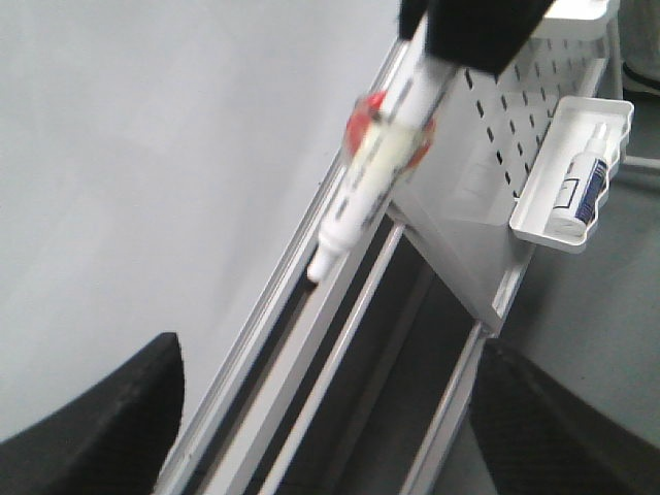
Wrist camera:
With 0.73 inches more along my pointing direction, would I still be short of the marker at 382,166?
Yes.
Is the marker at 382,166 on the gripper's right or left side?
Should be right.
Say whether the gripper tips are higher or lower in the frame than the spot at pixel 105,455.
The gripper tips are higher in the frame.
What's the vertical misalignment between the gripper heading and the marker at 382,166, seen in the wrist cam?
Shift 1.4 inches up to line up.
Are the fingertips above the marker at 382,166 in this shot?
No.
